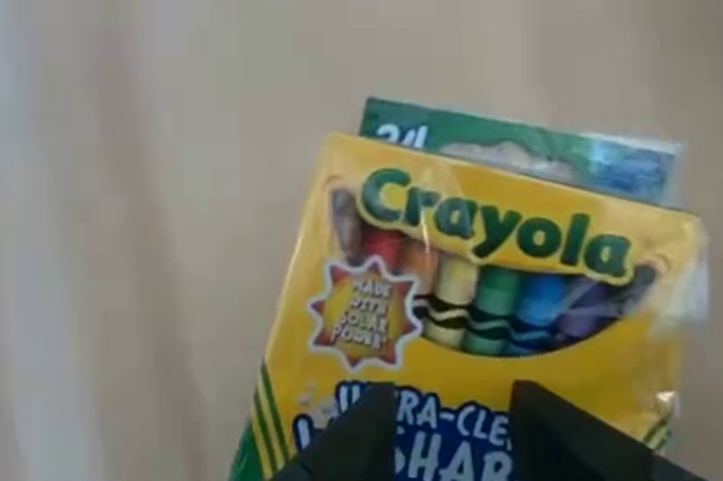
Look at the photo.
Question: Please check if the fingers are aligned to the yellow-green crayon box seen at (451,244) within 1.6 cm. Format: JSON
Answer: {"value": false}

